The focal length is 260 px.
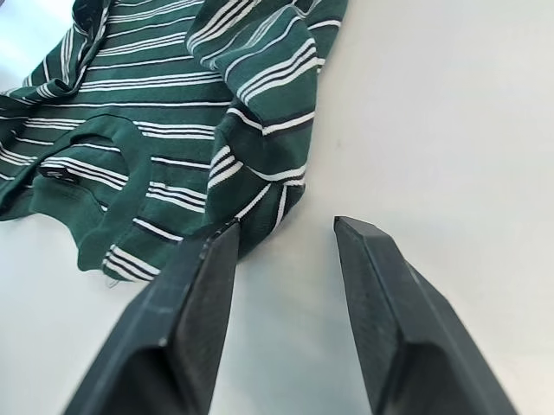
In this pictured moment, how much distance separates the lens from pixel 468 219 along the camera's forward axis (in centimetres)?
9.0

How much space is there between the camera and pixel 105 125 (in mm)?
183

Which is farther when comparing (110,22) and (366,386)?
(110,22)

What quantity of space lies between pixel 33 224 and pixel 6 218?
50mm

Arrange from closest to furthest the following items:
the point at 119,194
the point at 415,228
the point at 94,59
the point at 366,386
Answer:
the point at 366,386
the point at 415,228
the point at 119,194
the point at 94,59

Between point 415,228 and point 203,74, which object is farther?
point 203,74

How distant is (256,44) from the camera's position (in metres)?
0.13

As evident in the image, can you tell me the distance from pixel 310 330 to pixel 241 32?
161 mm

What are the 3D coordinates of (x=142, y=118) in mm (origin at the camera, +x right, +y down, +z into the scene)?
(-88, -64, 167)

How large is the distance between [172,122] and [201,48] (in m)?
0.05

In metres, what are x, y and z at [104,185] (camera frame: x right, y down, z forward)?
(-0.109, -0.021, 0.164)

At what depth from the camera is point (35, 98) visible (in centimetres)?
24.5

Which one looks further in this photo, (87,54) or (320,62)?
(87,54)

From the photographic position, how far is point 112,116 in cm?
18.4

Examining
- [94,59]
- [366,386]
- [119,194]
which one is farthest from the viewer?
[94,59]

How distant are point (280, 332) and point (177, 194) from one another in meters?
0.08

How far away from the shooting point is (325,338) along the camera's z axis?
91mm

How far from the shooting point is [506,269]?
82 mm

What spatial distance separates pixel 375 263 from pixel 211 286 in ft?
0.14

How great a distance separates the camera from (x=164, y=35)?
0.20 m

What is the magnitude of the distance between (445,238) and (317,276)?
0.05 m

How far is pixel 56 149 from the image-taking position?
0.679 feet

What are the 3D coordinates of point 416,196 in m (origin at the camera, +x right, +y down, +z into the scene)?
(0.050, -0.008, 0.097)
